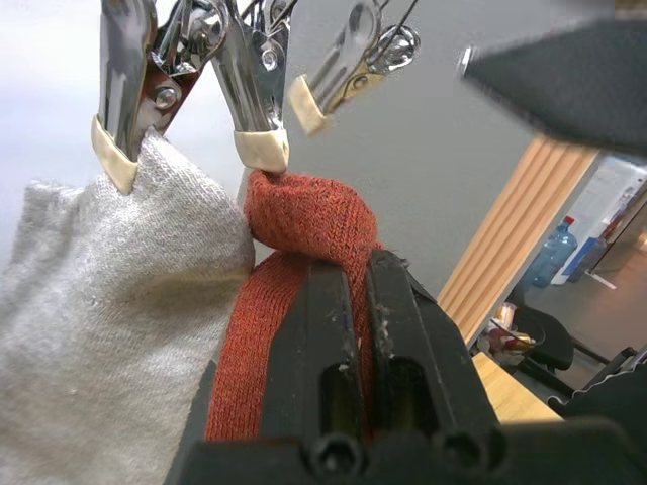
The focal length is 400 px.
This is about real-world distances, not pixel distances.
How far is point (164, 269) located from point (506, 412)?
1.530ft

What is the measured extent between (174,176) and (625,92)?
93 mm

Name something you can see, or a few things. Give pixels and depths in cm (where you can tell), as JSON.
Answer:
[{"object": "rust-red sock", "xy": [303, 217], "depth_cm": 8.8}, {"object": "metal clip", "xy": [252, 101]}, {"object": "hanging grey sock", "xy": [110, 303], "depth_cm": 10.4}]

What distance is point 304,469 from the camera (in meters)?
0.046

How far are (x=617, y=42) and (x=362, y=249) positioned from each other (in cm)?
6.1

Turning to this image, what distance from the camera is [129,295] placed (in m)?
0.102

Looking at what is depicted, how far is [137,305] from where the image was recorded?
10.2 centimetres

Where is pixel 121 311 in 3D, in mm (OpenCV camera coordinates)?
(-54, 18, 104)

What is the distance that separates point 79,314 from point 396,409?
0.093 metres

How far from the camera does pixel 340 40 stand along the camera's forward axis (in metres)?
0.097

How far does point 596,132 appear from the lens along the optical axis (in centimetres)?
8.0

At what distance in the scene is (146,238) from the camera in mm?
94

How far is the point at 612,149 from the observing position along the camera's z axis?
7.9 cm

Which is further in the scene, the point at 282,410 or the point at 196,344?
the point at 196,344

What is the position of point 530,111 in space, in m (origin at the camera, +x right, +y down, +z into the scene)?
(0.045, -0.029, 0.086)

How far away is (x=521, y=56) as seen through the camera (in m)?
0.082
